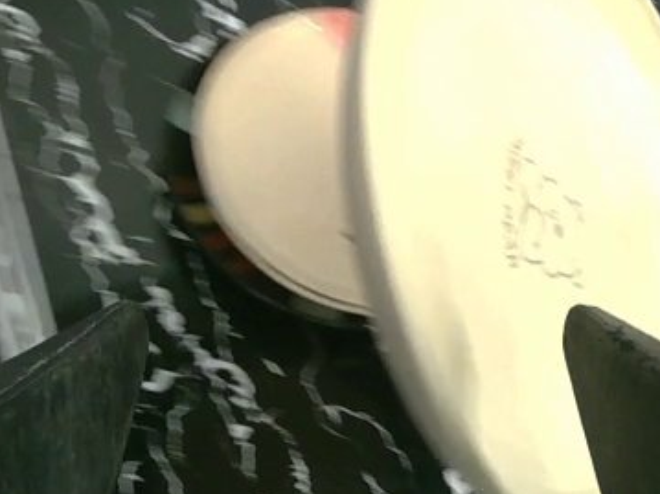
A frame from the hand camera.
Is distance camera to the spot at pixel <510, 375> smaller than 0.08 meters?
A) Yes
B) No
B
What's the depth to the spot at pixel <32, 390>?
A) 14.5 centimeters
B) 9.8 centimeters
B
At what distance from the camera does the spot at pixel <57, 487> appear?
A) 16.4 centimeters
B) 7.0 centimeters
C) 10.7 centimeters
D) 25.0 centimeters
C
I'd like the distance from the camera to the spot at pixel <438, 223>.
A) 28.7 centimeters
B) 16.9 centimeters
B
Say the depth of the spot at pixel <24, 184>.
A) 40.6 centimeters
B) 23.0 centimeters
A
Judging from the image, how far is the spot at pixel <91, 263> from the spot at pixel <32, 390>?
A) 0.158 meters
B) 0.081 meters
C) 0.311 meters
C
